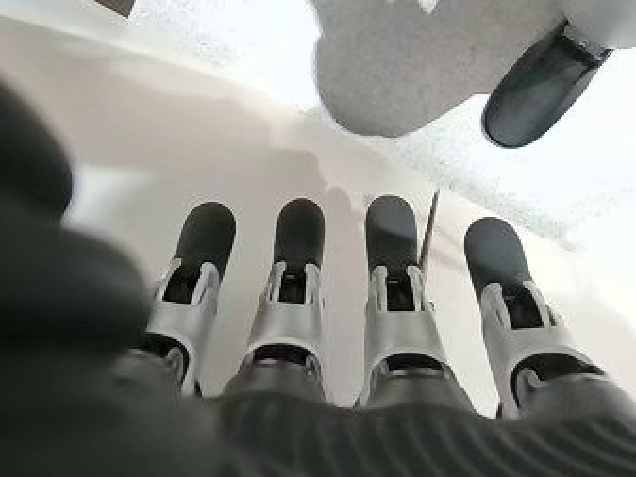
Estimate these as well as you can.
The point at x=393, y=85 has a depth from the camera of 58.0 cm.
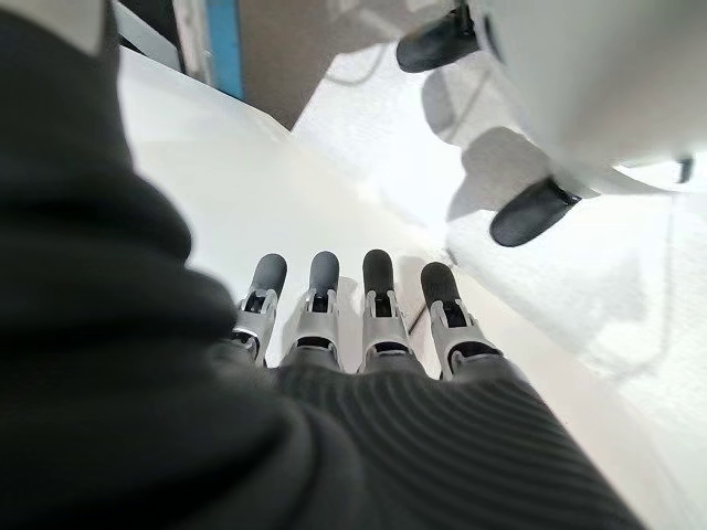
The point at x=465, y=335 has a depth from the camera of 9.4 cm.
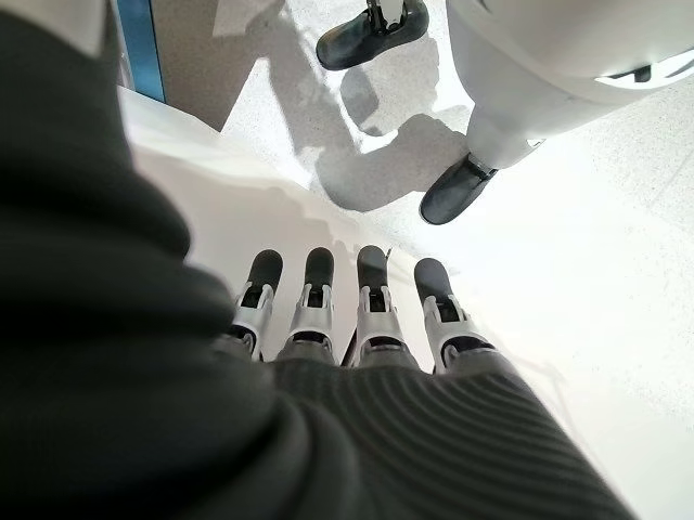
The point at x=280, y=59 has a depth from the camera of 57.6 cm.
